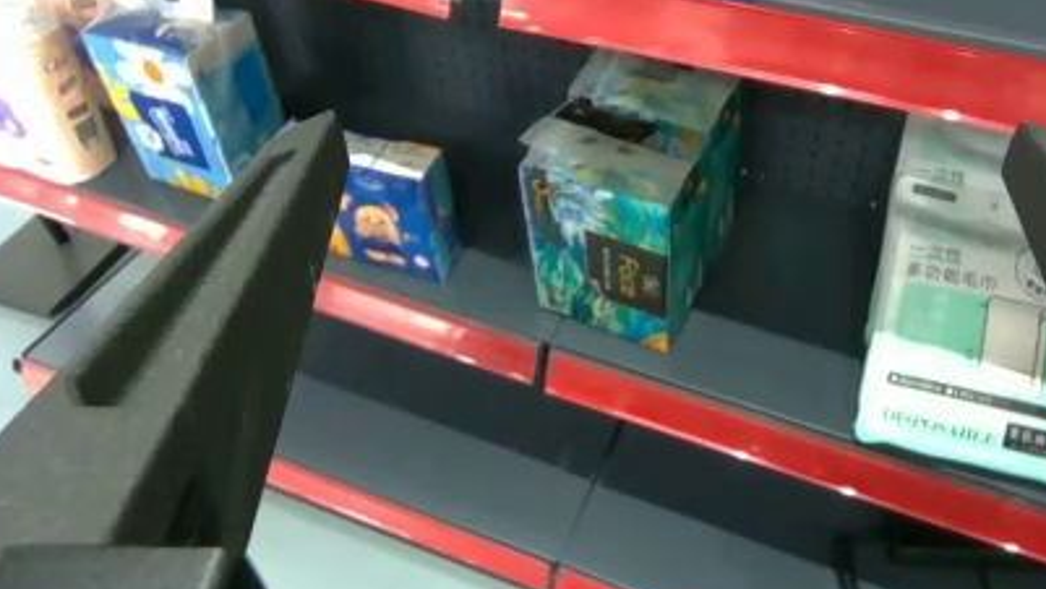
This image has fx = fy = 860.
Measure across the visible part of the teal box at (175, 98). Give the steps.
Real size ≈ 14.6 cm
Endpoints: (126, 121), (261, 58)
Size in the image = √((261 − 126)² + (121 − 58)²) = 149 px
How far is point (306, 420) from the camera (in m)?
1.067
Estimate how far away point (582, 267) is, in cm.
72.8
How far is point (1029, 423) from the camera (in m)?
0.677
